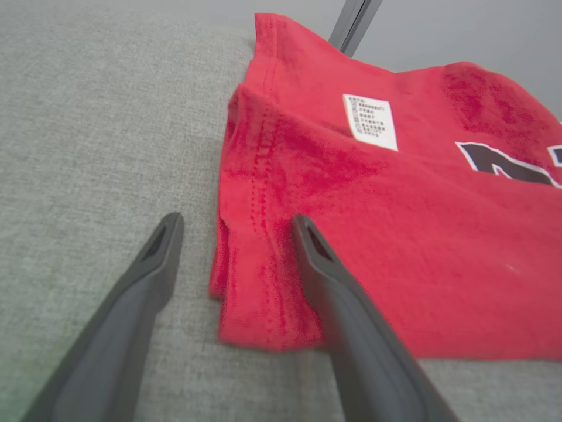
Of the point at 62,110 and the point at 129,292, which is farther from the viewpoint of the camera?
the point at 62,110

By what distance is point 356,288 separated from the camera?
0.252 ft

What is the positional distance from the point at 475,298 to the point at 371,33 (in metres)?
0.579

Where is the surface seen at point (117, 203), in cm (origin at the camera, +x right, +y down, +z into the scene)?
(-5.9, -0.3, 9.8)

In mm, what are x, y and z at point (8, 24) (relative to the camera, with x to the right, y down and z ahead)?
(-169, -116, 149)

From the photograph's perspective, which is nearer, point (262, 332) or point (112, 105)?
point (262, 332)

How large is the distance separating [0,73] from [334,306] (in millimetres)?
183

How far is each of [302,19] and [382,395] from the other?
1.934 ft

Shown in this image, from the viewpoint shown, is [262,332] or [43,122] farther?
[43,122]

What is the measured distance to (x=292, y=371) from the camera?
86 millimetres

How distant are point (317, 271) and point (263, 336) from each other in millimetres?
25

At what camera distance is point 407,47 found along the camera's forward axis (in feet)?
1.876

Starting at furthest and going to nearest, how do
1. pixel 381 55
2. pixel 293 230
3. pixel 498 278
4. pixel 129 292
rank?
pixel 381 55, pixel 498 278, pixel 293 230, pixel 129 292

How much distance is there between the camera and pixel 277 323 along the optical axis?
0.287ft

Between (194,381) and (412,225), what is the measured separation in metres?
0.103

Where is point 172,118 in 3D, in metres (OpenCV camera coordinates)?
(-0.053, -0.046, 0.134)

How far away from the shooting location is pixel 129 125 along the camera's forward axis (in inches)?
4.82

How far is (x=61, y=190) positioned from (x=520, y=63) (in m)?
0.802

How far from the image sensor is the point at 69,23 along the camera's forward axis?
169mm

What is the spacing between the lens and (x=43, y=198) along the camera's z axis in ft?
0.295

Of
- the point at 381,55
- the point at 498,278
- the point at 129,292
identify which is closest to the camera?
the point at 129,292

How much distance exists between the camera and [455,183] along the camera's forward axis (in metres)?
0.154

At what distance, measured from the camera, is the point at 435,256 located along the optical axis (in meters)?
0.123
